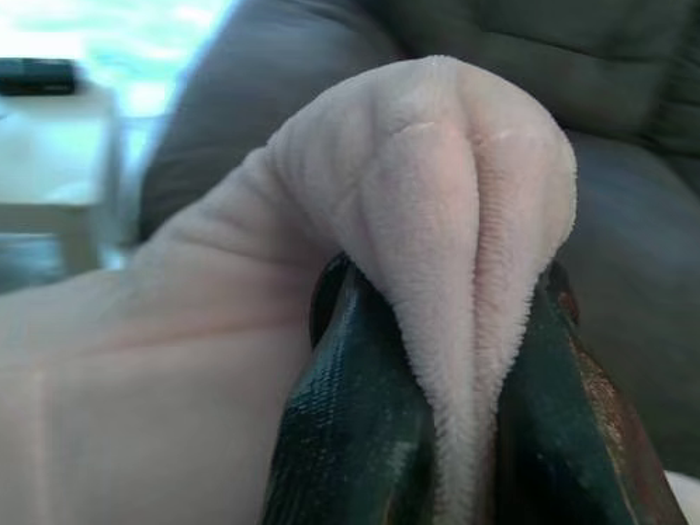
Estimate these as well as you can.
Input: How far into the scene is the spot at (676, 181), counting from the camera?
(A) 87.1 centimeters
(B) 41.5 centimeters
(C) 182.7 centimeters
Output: A
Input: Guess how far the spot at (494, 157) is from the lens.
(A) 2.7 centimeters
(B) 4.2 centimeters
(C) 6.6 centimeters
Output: C
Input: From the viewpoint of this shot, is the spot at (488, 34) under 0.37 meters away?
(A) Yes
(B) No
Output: B
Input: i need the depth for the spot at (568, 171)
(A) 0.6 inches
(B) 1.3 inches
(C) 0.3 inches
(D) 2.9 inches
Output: D
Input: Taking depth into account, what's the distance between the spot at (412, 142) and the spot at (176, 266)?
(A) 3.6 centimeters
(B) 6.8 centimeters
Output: B
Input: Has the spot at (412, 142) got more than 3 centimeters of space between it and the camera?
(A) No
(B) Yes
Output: B
